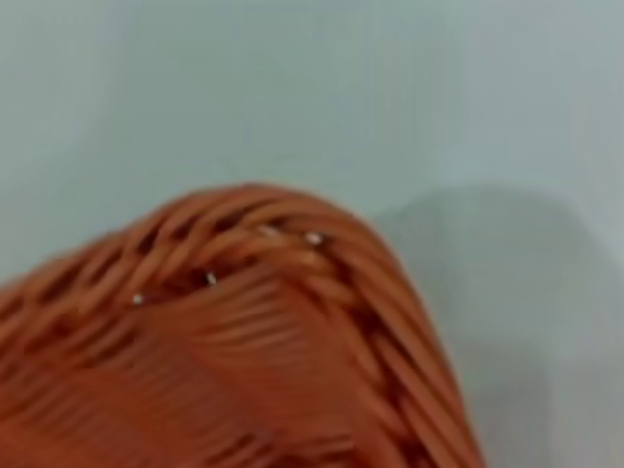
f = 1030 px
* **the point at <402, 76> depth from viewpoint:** 0.308 metres
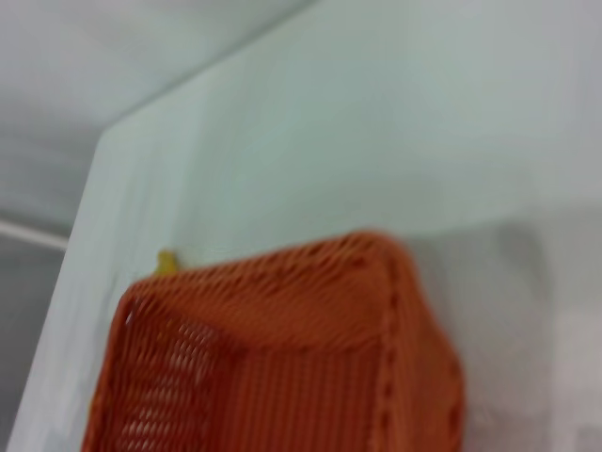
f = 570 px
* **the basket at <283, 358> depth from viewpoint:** 0.387 metres
